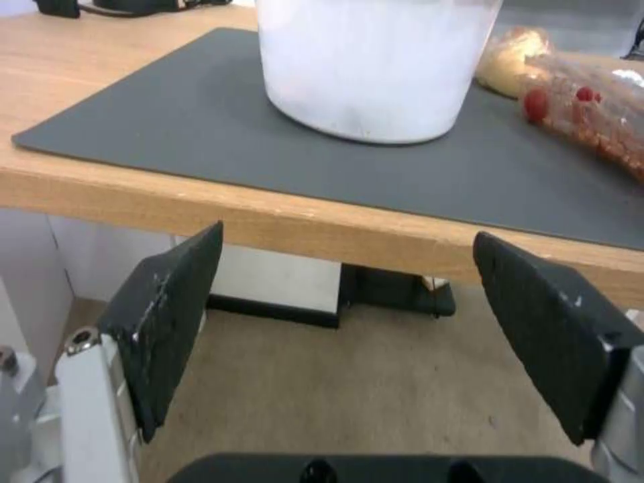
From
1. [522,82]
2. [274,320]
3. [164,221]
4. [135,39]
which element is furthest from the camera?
[274,320]

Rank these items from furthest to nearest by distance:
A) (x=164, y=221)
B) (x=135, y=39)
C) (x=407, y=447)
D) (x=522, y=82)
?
(x=407, y=447) → (x=135, y=39) → (x=522, y=82) → (x=164, y=221)

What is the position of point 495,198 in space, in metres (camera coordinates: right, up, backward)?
(0.123, 0.021, -0.230)

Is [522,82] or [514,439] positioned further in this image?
[514,439]

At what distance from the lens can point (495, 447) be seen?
0.92 metres

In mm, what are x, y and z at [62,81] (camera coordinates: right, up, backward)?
(-244, 111, -304)

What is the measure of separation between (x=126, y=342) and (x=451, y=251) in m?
0.18

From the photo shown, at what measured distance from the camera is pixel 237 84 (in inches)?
13.29

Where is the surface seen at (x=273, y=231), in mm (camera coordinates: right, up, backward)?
(-31, 4, -208)

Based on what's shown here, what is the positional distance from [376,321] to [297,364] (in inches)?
12.38

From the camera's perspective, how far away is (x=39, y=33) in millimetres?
413

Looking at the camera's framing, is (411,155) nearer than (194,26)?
Yes

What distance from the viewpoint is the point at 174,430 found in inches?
35.64

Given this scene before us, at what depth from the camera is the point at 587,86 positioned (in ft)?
0.96

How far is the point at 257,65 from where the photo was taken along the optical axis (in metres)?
0.39

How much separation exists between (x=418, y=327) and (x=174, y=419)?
0.82 m

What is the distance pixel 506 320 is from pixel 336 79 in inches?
7.10

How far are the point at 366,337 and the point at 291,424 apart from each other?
0.34 metres

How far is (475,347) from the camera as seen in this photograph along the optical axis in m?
1.14

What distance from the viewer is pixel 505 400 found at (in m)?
1.01

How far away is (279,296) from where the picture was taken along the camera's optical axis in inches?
44.84

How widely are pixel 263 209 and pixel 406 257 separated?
0.302 feet

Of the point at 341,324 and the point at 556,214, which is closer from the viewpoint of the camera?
the point at 556,214
